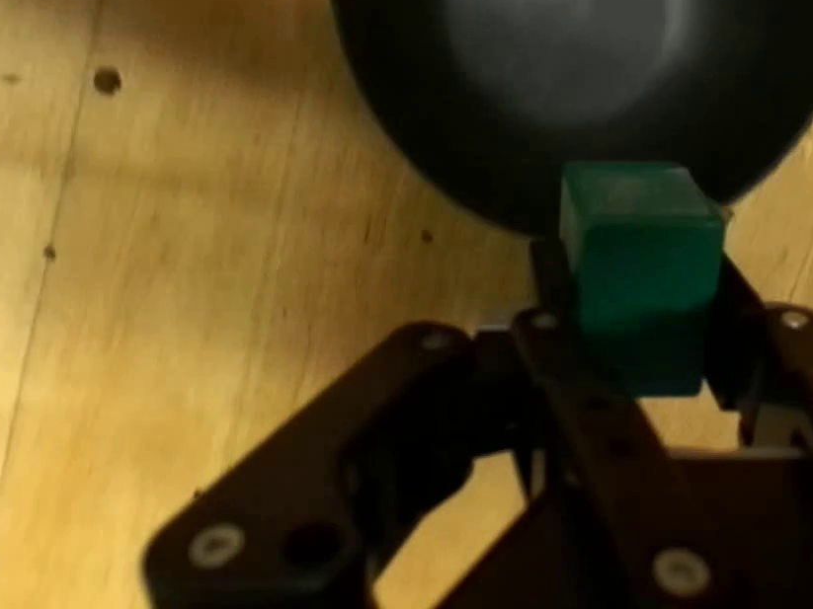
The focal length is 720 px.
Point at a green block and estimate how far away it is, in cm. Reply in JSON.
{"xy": [646, 273], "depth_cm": 13.8}
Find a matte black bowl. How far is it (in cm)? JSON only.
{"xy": [399, 17], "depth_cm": 26.8}
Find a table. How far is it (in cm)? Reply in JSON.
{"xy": [202, 372], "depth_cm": 29.2}
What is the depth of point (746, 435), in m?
0.13
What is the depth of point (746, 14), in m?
0.28
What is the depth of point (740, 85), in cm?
28.0
